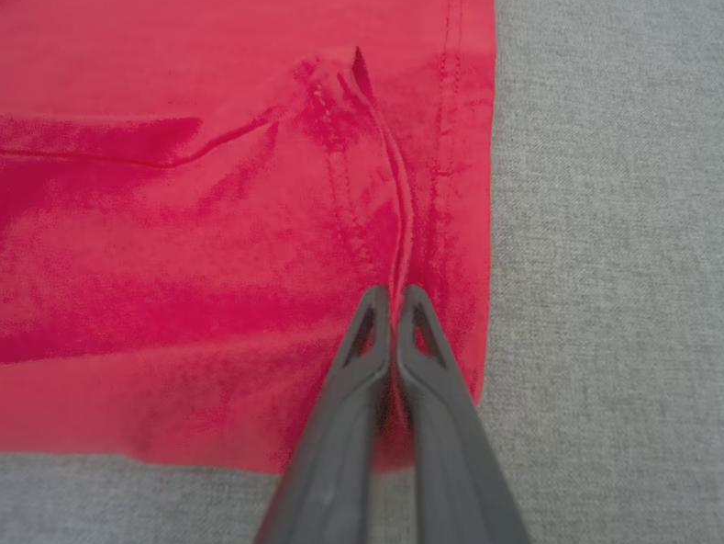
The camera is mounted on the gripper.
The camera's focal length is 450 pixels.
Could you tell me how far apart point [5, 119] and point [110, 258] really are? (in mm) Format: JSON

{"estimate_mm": 57}

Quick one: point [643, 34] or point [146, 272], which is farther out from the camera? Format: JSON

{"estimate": "point [643, 34]"}

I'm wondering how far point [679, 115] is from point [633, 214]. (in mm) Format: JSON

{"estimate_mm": 52}

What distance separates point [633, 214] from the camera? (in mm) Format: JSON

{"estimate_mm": 132}

